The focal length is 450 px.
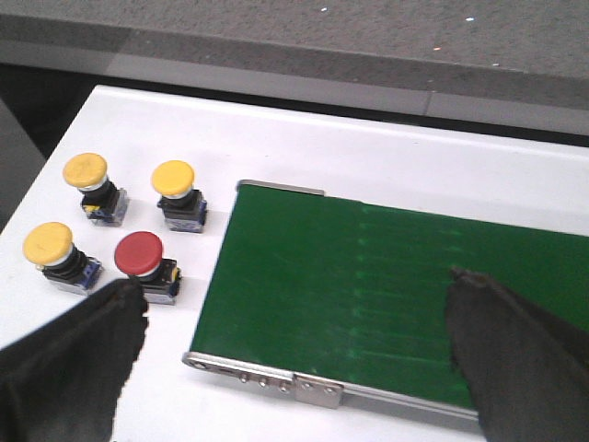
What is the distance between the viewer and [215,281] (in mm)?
351

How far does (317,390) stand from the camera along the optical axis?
0.32 m

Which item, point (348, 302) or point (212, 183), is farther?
point (212, 183)

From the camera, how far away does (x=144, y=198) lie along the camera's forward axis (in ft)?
1.56

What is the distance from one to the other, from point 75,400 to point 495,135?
1.767 feet

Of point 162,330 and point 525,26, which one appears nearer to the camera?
point 162,330

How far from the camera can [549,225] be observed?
0.45m

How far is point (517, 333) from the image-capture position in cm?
7.9

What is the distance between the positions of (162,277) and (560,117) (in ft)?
1.45

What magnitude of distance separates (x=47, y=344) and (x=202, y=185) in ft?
1.38

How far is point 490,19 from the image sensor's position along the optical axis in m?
0.49

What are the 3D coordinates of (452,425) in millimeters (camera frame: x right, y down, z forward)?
(122, 175, 354)

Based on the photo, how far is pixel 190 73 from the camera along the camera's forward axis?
54.0 centimetres

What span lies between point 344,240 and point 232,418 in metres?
0.17

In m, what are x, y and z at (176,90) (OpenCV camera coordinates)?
(-0.150, -0.139, 0.572)

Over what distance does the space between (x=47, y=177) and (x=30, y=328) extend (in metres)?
0.17

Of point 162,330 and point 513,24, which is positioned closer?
point 162,330

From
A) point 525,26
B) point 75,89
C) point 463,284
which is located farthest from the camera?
point 75,89

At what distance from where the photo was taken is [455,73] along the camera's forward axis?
0.46 metres

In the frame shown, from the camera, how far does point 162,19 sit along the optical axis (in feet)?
1.63

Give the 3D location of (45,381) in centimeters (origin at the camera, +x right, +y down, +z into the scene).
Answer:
(-3.7, 2.6, 6.7)

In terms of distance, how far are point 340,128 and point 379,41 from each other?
0.347ft

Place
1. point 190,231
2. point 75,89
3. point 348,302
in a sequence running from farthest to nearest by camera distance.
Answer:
point 75,89 → point 190,231 → point 348,302
